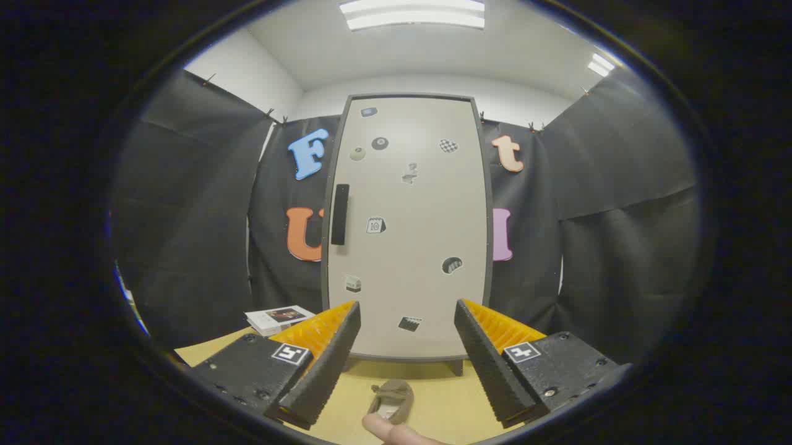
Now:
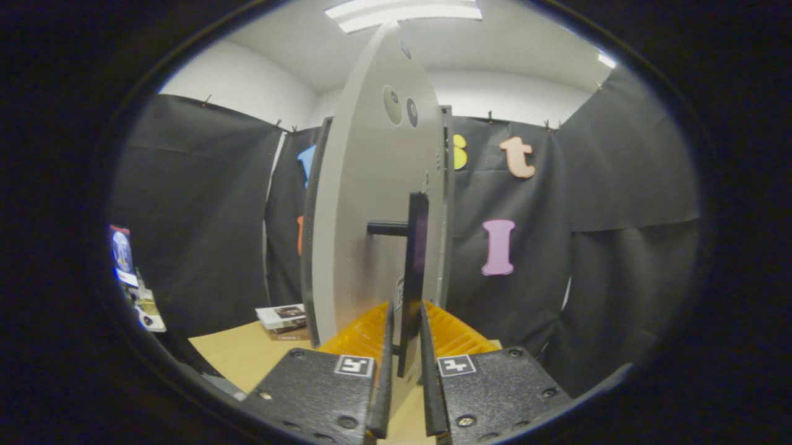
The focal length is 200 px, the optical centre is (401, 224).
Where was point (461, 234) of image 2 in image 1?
hidden
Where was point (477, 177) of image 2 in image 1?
hidden
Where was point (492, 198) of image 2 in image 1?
hidden
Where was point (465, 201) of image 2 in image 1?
hidden
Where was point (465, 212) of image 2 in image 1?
hidden
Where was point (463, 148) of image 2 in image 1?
hidden
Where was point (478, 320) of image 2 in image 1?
hidden
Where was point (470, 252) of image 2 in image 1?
hidden
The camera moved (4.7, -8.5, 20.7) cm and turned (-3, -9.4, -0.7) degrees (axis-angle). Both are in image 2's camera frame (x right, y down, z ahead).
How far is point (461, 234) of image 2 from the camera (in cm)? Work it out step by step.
Same point in image 1: hidden, so can't triangulate
Estimated depth ≈ 91.4 cm
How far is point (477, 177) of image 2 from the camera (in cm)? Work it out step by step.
Same point in image 1: hidden, so can't triangulate
Estimated depth ≈ 92.5 cm
